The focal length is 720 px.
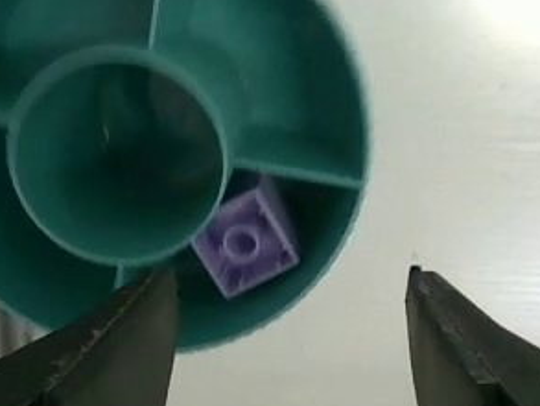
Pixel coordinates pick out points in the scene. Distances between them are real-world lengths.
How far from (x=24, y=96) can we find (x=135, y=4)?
10.4 cm

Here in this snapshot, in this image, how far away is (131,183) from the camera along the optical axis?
0.936ft

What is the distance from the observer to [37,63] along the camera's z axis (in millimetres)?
291

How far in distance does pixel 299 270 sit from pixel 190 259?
0.065 meters

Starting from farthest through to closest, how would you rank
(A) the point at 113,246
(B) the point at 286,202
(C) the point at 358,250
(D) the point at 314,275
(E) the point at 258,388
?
(E) the point at 258,388
(C) the point at 358,250
(B) the point at 286,202
(D) the point at 314,275
(A) the point at 113,246

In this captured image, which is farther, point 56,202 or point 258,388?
point 258,388

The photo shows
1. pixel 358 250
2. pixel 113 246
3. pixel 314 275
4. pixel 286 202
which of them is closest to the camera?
pixel 113 246

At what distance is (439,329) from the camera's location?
11.1 cm

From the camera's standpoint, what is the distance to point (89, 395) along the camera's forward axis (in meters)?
0.099

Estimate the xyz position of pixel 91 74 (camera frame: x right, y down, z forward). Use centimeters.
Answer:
(-6.4, -4.6, 26.4)

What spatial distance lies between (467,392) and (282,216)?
0.576ft

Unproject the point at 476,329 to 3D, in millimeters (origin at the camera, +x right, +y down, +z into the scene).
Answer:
(31, 19, 106)

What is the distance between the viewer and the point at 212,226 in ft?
0.856

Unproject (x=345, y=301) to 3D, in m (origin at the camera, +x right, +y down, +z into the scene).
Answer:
(0.036, 0.047, 0.341)

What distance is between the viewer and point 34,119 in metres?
0.210

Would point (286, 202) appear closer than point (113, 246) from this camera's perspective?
No

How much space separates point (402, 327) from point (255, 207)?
0.124 m

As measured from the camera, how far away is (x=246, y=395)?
0.357m

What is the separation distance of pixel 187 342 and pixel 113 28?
12.9 centimetres

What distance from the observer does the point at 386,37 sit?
30.8 cm

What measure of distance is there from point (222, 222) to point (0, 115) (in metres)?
0.081

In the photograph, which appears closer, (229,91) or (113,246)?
(113,246)

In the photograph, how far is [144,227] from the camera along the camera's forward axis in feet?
0.783
